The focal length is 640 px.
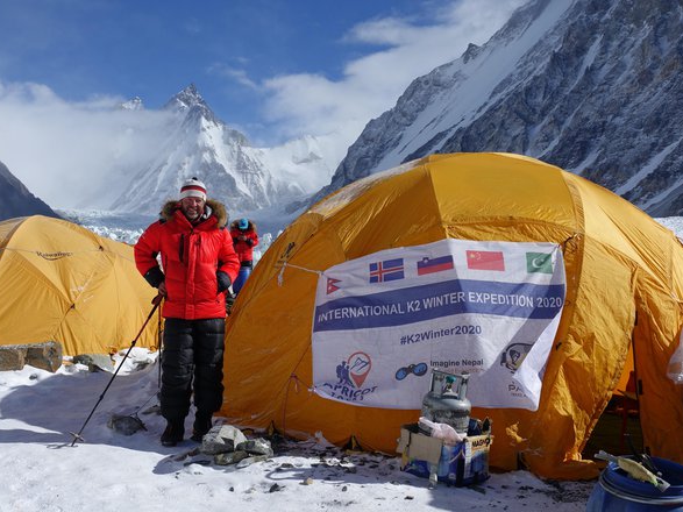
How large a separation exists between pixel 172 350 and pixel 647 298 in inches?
168

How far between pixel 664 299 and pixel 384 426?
9.13ft

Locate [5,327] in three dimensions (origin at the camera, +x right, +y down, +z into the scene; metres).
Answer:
(-4.74, 1.01, 8.94)

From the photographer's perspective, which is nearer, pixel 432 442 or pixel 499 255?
pixel 432 442

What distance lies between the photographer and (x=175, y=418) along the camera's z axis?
18.5 feet

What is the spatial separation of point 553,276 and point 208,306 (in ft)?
10.1

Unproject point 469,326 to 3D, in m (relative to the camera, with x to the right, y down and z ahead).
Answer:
(1.08, 0.59, 5.37)

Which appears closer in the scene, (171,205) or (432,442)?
(432,442)

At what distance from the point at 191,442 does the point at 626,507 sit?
146 inches

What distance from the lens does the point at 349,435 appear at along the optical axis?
5602mm

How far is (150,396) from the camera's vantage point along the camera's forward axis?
7213 millimetres

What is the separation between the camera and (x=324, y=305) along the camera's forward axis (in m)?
5.87

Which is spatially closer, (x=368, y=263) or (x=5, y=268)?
(x=368, y=263)

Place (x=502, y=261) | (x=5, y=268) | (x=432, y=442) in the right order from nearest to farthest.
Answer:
(x=432, y=442) < (x=502, y=261) < (x=5, y=268)

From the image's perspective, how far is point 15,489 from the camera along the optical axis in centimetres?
453

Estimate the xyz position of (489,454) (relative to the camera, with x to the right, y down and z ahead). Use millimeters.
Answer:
(1206, 1619, 5195)

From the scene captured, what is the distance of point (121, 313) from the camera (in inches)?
401

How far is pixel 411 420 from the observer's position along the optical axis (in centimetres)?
544

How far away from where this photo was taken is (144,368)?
8655 millimetres

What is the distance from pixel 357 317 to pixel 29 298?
232 inches

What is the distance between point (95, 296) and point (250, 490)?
6173 millimetres

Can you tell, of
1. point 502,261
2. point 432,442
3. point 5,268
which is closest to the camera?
point 432,442

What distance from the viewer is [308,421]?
230 inches
